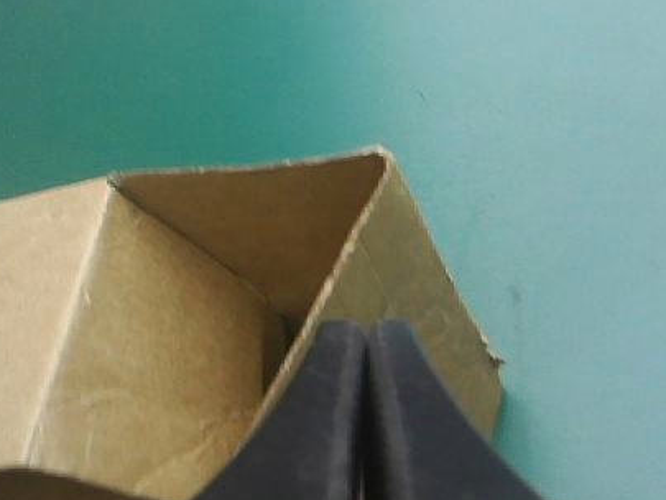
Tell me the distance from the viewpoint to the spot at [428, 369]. 104 millimeters
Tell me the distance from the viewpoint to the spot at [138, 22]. 593 millimeters
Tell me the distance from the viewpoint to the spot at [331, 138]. 484 millimeters
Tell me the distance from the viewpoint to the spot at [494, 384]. 369 millimeters
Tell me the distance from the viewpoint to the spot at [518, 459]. 370 millimeters
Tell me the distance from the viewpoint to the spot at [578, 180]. 418 millimeters
